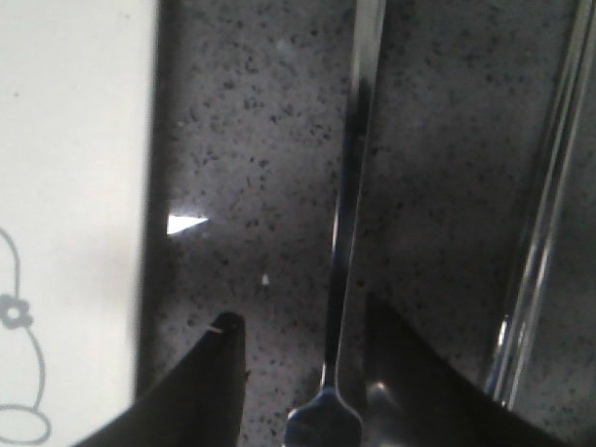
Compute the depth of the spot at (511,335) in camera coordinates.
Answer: roughly 159 millimeters
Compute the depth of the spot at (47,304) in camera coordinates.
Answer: roughly 149 millimeters
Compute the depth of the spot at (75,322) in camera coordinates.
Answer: roughly 151 millimeters
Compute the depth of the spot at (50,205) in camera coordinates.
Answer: roughly 144 millimeters
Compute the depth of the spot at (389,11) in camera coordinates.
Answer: roughly 139 millimeters
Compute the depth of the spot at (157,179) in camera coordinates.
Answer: roughly 145 millimeters
